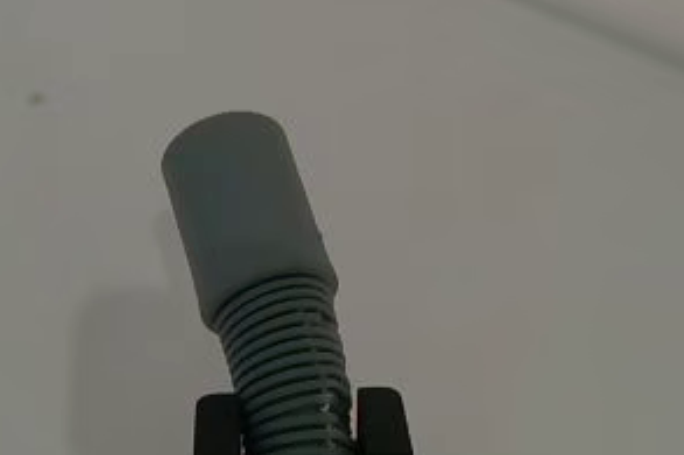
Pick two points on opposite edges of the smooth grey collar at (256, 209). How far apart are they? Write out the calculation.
Actual size ~ 2.6 cm
Endpoints: (180, 231), (306, 196)
Size in pixels = sqrt((306 - 180)**2 + (231 - 196)**2) = 131 px
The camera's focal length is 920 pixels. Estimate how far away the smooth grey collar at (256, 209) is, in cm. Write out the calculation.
Depth = focal length * actual size / size in pixels = 920 * 2.6 / 131 = 18.3 cm
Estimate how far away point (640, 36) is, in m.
0.396
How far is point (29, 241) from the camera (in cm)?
29.9
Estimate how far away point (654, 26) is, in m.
0.394
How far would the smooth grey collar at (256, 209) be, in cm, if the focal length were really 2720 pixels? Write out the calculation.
Depth = focal length * actual size / size in pixels = 2720 * 2.6 / 131 = 54.0 cm
